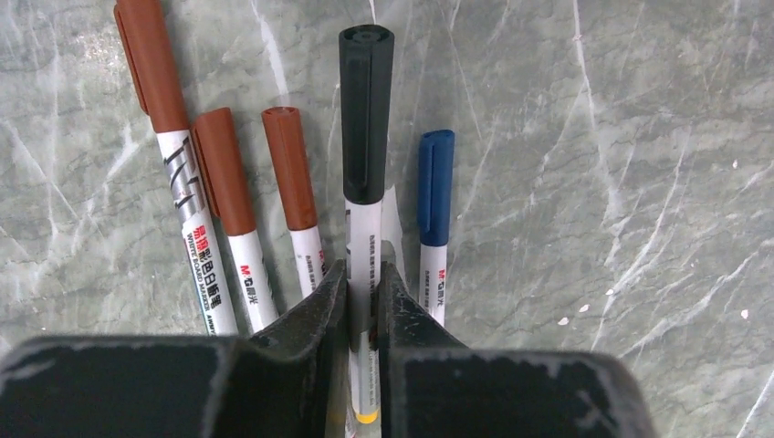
### If this photo were mirrored horizontally, would the red-capped pens at pixel (224, 173) appear to the left or right of the black-capped pen at pixel (367, 109)?
right

### If tape were laid horizontally from the left edge of the picture, which would it reach using less tape, the black-capped pen at pixel (367, 109) or the red-capped pens at pixel (224, 173)?
the red-capped pens

